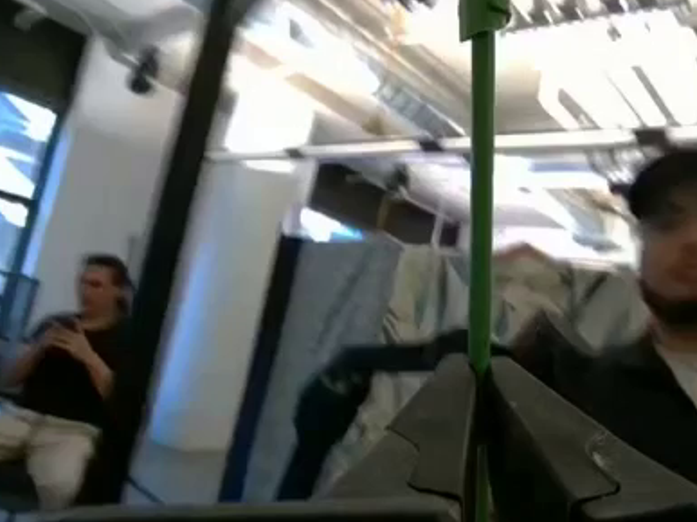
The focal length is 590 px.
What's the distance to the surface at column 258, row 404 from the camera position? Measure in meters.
I'd estimate 3.290 m.
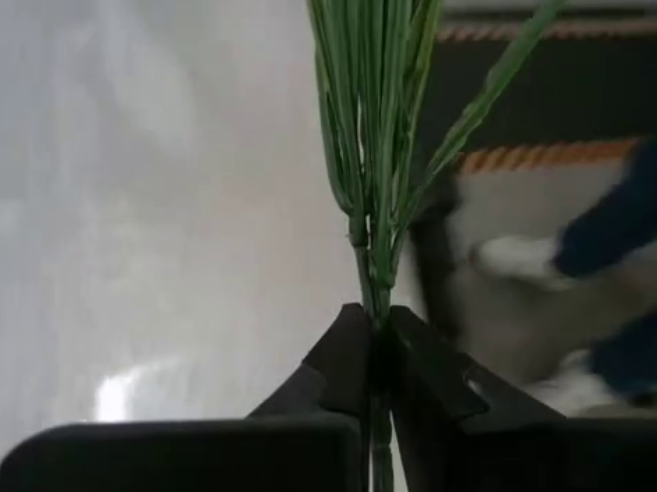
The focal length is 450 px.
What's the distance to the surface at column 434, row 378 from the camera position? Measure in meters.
I'd estimate 0.070 m.
